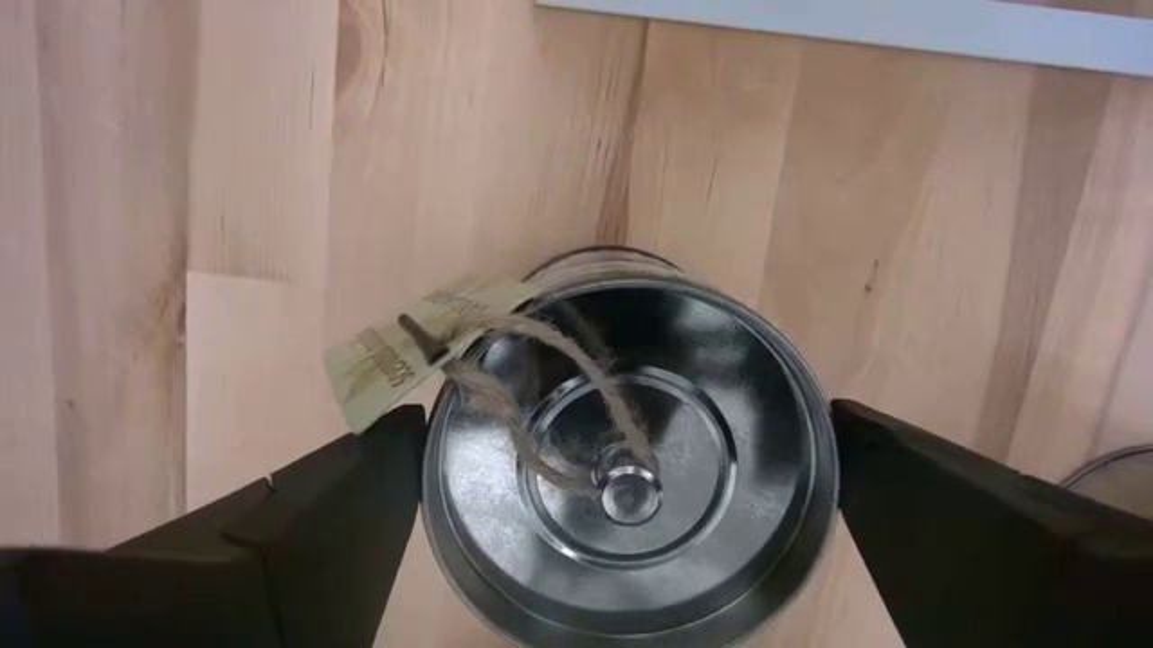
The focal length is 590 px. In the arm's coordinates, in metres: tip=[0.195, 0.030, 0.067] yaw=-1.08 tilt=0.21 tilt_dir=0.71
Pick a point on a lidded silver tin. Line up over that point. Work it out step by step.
Lidded silver tin: pixel (631, 470)
Where the gripper would land: (629, 427)
Gap right in the picture ≈ 0.000 m
Gap up in the picture ≈ -0.004 m
Picture right, in the arm's axes = (cos(yaw), sin(yaw)) = (cos(-1.08), sin(-1.08)) = (0.471, -0.882)
Picture up, in the arm's axes = (-sin(yaw), cos(yaw)) = (0.882, 0.471)
Move = gap right × picture right + gap up × picture up = 0.000 × (0.471, -0.882) + (-0.004) × (0.882, 0.471) = (-0.004, -0.002) m
Target = tip + move = (0.195, 0.030) + (-0.004, -0.002) = (0.191, 0.028) m
Distance to move = √((-0.004)² + (-0.002)²) = 0.004 m
Lined up to begin with (within 0.02 m)? 0.004 < 0.02, so yes
